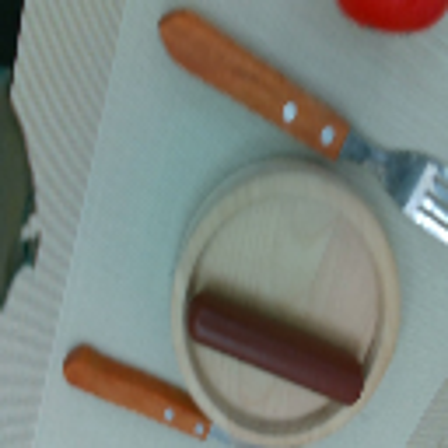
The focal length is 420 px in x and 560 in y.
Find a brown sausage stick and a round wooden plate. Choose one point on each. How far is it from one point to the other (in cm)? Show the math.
Brown sausage stick: at (295, 355), depth ≈ 25.7 cm
Round wooden plate: at (288, 239), depth ≈ 24.6 cm
Offset in the image plane ≈ 5.3 cm
Depth offset = 25.7 − 24.6 = 1.1 cm
Straight-line distance = √(offset in the image plane² + depth offset²) = √(5.3² + 1.1²) = 5.4 cm
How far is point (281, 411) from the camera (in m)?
0.29
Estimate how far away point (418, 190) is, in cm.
23.8
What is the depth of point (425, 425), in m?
0.29
